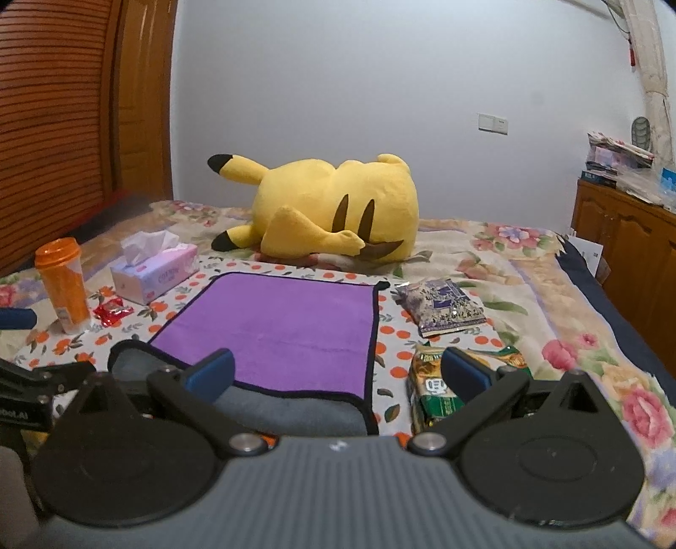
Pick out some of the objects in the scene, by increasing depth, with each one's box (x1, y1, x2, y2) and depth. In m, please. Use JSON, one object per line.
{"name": "green snack bag", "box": [407, 345, 463, 435], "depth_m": 0.263}
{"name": "red candy wrapper", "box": [93, 297, 134, 327], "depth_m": 0.398}
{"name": "purple cloth mat", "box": [151, 272, 377, 403], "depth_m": 0.407}
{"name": "pink tissue box", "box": [111, 244, 199, 304], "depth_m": 0.433}
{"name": "floral bedspread", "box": [0, 201, 676, 547], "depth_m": 0.532}
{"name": "yellow plush toy", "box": [208, 154, 419, 262], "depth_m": 0.633}
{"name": "wooden door", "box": [572, 186, 615, 255], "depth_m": 1.235}
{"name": "wooden door", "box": [113, 0, 175, 199], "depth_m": 1.393}
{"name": "white wall switch", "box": [478, 113, 508, 135], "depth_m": 1.400}

